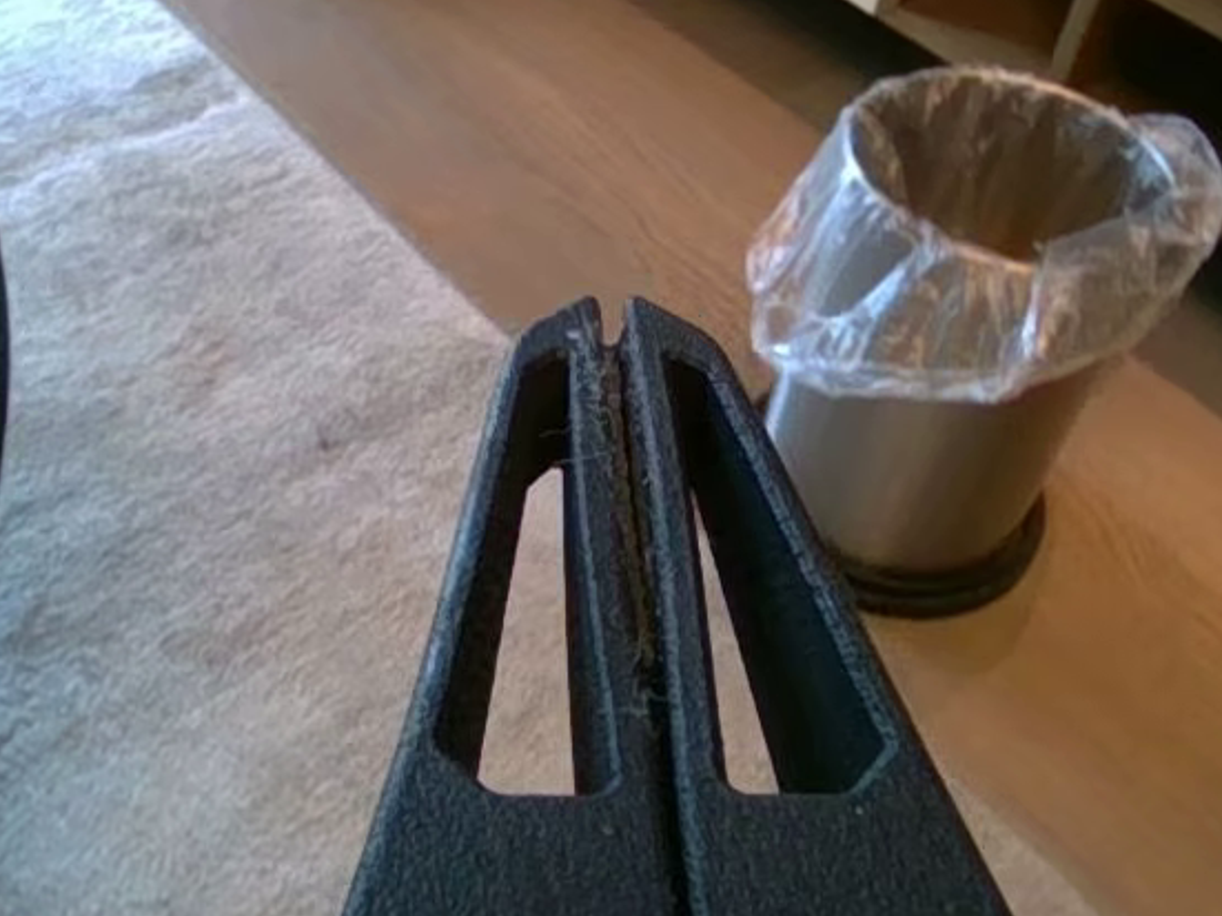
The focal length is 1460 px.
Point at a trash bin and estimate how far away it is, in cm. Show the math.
Position in the image: (903, 247)
Edges: (773, 218), (1085, 397)
Size in the image = sqrt((1085 - 773)**2 + (397 - 218)**2) = 360 px
Actual size ~ 21.4 cm
Distance from the camera = focal length * actual size / size in the image = 1460 * 21.4 / 360 = 86.8 cm
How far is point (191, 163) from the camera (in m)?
1.286
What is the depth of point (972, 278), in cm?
77.4
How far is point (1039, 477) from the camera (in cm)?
94.3
